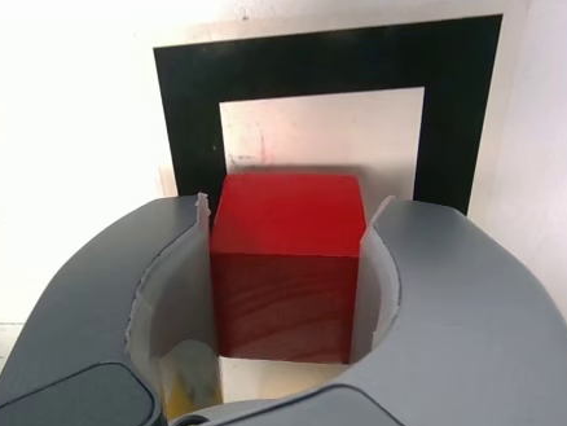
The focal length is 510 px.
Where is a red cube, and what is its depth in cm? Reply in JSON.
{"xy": [290, 276], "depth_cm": 12.2}
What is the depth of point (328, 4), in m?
0.14
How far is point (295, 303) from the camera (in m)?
0.12
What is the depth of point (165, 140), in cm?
16.8
